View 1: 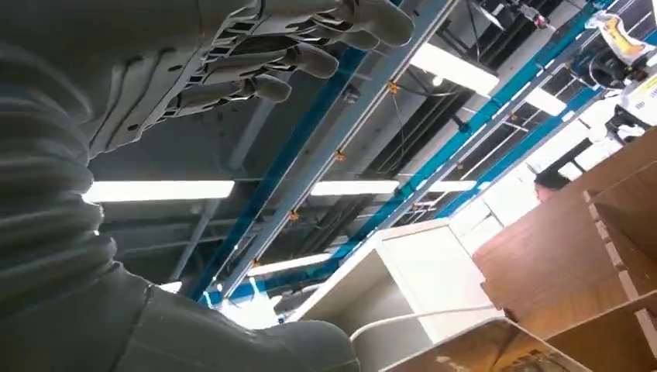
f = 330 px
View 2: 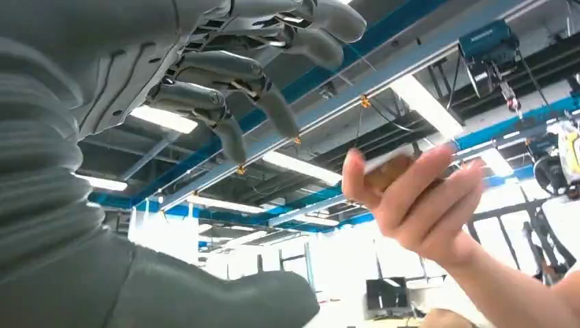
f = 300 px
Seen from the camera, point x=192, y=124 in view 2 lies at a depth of 257 cm.
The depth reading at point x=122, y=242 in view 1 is 326 cm.
